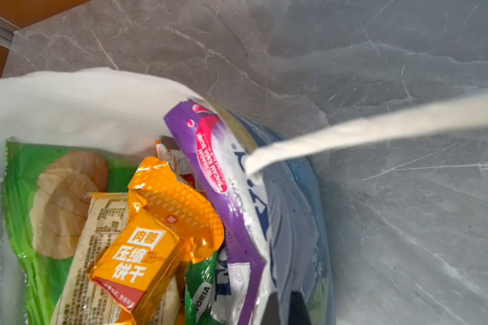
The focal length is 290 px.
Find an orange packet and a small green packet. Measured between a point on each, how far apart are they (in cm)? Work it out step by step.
Orange packet: pixel (171, 232), depth ≈ 16.6 cm
Small green packet: pixel (53, 176), depth ≈ 19.1 cm
Gap across the image ≈ 9.1 cm
Depth gap = 19.1 - 16.6 = 2.5 cm
Total distance = √(gap across the image² + depth gap²) = √(9.1² + 2.5²) = 9.4 cm
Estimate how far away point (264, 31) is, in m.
0.43
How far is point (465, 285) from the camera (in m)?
0.27
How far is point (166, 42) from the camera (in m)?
0.50
